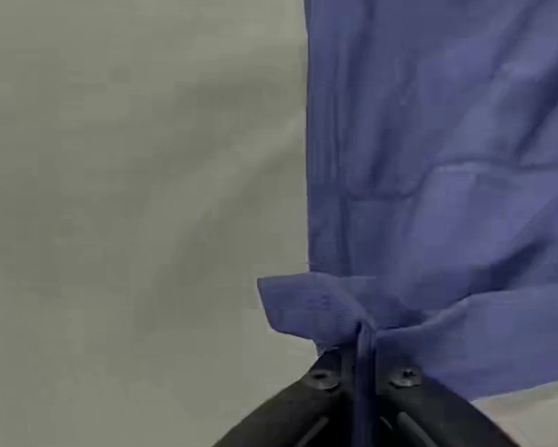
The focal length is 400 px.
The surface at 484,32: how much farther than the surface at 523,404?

The surface at 484,32 is more remote from the camera than the surface at 523,404 by 0.039 m.

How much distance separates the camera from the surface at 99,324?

Relative to the camera, the surface at 99,324 sits at a depth of 0.209 m.

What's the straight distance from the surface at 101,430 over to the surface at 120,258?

The direct distance between the surface at 101,430 and the surface at 120,258 works out to 0.097 m.

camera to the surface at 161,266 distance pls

The camera sees the surface at 161,266 at a depth of 0.212 m.

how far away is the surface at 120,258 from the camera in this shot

From the lens, the surface at 120,258 is about 0.216 m away.

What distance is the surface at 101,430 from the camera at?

The z-distance from the camera to the surface at 101,430 is 0.195 m.

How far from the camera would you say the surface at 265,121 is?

From the lens, the surface at 265,121 is about 0.224 m away.

